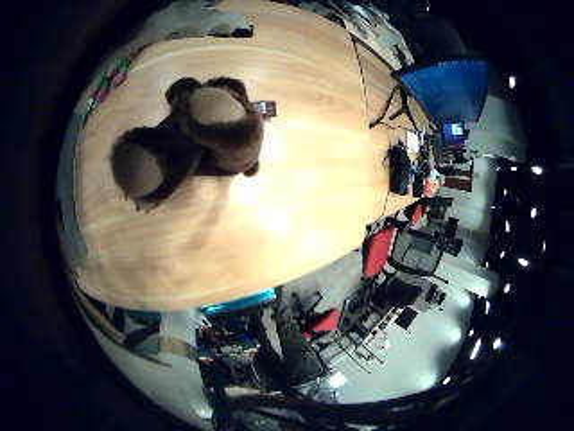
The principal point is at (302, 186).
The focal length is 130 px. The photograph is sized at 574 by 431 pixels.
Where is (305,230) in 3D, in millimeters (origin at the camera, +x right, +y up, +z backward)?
(13, -70, -280)

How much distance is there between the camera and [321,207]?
28.9 cm

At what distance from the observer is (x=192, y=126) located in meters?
0.059

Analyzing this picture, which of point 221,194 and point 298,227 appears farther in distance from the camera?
point 298,227

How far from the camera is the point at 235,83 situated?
0.130 meters

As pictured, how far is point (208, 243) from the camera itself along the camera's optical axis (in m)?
0.189

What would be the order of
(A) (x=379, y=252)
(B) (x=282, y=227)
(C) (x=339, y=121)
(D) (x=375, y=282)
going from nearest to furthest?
(B) (x=282, y=227) → (C) (x=339, y=121) → (A) (x=379, y=252) → (D) (x=375, y=282)

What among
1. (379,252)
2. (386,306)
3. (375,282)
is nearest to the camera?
(379,252)

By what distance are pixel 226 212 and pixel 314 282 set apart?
1.624m

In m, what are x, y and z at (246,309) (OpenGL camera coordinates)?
(-0.160, -0.338, -0.312)

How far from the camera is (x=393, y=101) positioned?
45.7 cm

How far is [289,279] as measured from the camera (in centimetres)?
28.4

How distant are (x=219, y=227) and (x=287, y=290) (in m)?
1.423

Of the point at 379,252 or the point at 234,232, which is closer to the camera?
the point at 234,232

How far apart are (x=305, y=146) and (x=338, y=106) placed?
134 mm

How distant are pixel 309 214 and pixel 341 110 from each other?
0.813 ft

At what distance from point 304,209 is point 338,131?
185 mm

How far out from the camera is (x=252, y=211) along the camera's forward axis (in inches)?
8.54

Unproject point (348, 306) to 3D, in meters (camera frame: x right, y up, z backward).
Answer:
(0.989, -2.189, -2.146)

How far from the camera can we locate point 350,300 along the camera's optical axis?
210.3cm

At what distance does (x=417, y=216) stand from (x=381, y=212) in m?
1.754

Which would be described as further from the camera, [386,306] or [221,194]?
[386,306]

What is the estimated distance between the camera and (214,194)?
0.183 m
